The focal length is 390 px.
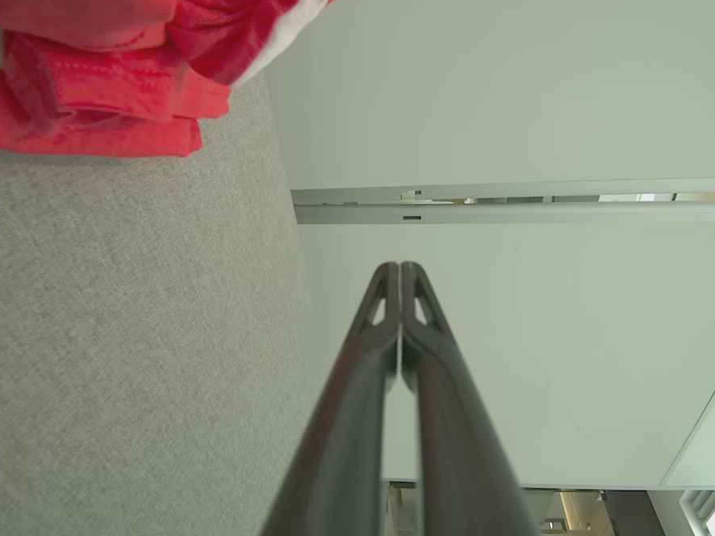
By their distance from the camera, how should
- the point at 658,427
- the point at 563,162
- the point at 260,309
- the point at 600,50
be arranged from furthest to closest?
the point at 658,427 → the point at 563,162 → the point at 600,50 → the point at 260,309

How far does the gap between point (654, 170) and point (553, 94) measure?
0.234 m

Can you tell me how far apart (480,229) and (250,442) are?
563 mm

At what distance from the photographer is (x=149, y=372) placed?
0.706 ft

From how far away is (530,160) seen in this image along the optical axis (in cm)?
64.6

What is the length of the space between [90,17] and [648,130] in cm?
76.1

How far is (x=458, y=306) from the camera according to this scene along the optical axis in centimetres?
83.1

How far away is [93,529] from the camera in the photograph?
0.603ft

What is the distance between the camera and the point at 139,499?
0.686ft

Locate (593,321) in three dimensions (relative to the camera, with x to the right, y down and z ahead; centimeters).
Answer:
(51.6, 11.7, 80.9)

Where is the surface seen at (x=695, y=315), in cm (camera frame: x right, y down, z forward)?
(72.6, 10.3, 76.6)

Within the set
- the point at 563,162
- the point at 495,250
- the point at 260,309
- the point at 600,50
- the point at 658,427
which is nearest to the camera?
the point at 260,309

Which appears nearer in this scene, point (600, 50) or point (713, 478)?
point (600, 50)

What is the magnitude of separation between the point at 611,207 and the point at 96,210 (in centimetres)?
76.7

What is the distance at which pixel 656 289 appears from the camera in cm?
74.7

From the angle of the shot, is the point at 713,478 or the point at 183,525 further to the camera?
the point at 713,478

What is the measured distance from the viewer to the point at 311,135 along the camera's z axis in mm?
675

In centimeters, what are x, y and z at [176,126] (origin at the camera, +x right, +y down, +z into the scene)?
(-8.2, -6.5, 18.1)

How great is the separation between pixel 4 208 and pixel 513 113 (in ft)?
2.119

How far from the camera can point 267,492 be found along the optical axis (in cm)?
35.2

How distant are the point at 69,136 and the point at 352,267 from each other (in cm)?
68.5

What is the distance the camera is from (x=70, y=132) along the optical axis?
132mm

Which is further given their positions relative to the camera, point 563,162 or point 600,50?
point 563,162
